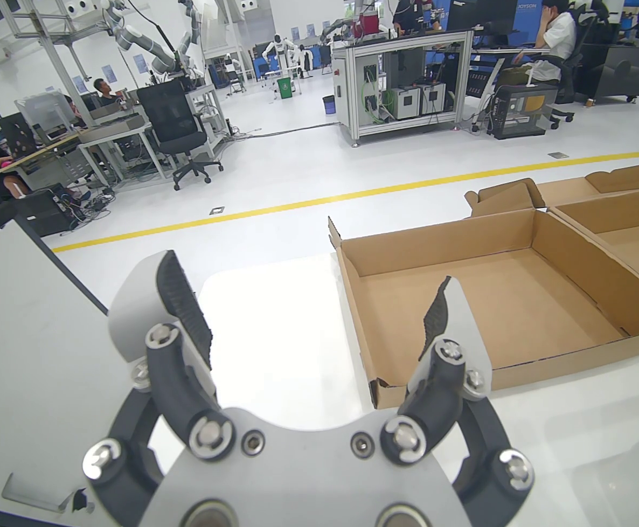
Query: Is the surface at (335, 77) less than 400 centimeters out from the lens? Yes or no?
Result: Yes.
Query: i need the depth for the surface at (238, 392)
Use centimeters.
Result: It's about 31.2 centimeters away.
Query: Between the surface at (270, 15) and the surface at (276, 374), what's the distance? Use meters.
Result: Somewhere around 7.324 meters.
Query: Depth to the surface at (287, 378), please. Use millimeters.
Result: The camera is 320 millimeters from the surface at (287, 378).
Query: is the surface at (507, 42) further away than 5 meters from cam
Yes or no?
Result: No.
